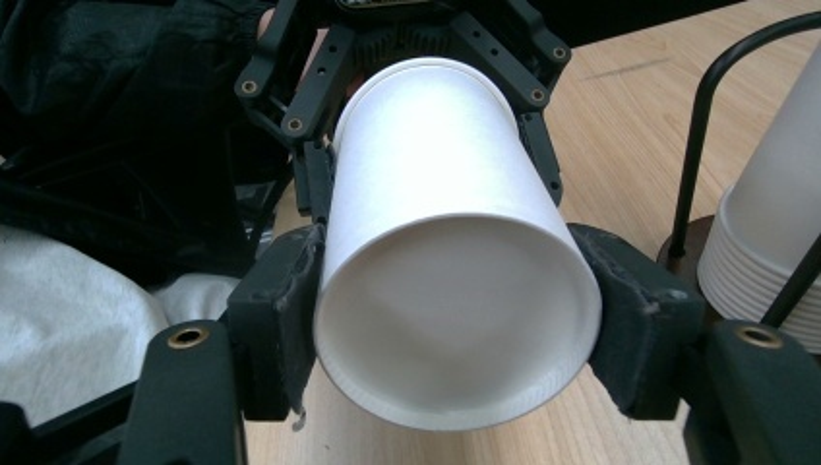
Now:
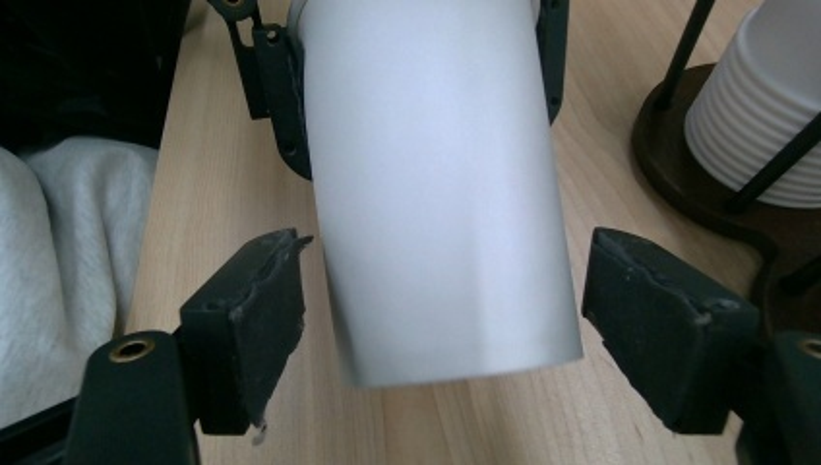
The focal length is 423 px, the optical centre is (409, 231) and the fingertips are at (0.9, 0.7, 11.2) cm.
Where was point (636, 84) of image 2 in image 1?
[655, 230]
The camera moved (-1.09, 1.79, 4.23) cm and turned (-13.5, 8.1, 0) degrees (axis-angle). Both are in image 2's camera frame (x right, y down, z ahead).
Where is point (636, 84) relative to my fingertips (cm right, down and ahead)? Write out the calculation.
Match in image 1: (655, 230)
Lens distortion: small
Without the rotation = (655, 230) rotated by (13.5, -8.1, 0) degrees = (586, 132)
Parallax in x = 586 - 636 = -50 px
Pixels from centre = 586 - 409 = 177 px
Depth = (focal length · move right - pixels from centre · move ahead) / parallax = (423 · (-1.09) - 177 · 4.23) / (-50) = (-461.07 - 748.71) / (-50) = -1209.78 / (-50) = 24.2 cm
Right of the camera = (x - centre x) · depth / focal length = (636 - 409) · 24.2 / 423 = 13.0 cm
Down from the camera = (y - centre y) · depth / focal length = (84 - 231) · 24.2 / 423 = -8.4 cm
From the fingertips = (right, down, depth) - fingertips = (13.0, -8.4, 24.2) - (0.9, 0.7, 11.2) = (12.1, -9.1, 13.0) cm
If I closed now, would that point be between the fingertips? no
